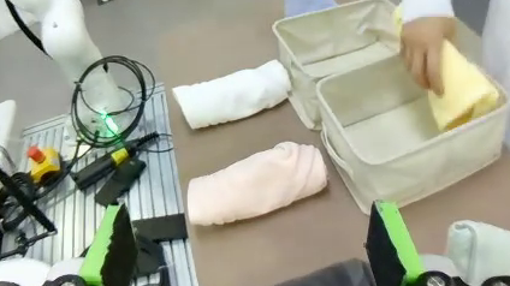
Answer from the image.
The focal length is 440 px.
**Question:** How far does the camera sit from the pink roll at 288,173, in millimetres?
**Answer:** 695 millimetres

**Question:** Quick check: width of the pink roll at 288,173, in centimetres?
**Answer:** 9.6 centimetres

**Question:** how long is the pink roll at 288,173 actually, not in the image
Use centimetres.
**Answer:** 24.2 centimetres

